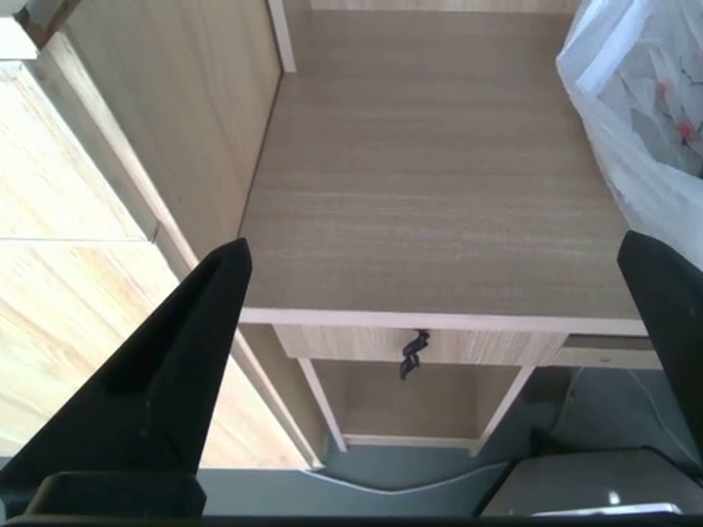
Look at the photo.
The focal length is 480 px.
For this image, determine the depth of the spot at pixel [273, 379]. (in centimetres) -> 57.5 centimetres.
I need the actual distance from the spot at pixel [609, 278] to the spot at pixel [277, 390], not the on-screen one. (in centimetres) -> 40.0 centimetres.
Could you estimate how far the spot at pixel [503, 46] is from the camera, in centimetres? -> 59.8 centimetres.
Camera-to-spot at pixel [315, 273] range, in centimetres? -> 41.9 centimetres.
